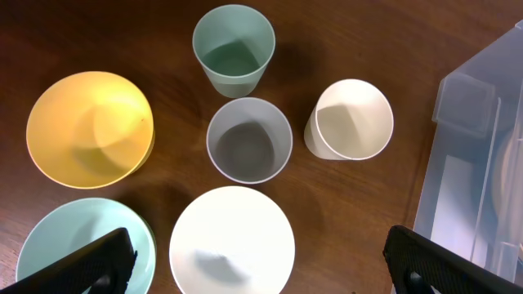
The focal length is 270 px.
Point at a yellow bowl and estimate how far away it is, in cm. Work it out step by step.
Location: (90, 126)
Edges: (81, 72), (98, 187)
Size in pixels = √((98 - 81)² + (187 - 72)²) = 116 px
True size ≈ 11.8 cm
Depth = focal length × true size / size in pixels = 270 × 11.8 / 116 = 27.5 cm
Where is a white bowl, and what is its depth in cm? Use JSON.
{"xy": [233, 245], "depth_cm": 29.3}
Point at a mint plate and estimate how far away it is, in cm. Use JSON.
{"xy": [57, 245], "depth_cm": 26.5}
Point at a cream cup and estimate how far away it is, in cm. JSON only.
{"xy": [351, 118], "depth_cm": 30.9}
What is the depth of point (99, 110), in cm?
30.6
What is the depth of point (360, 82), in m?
0.251
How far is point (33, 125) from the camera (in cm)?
25.6
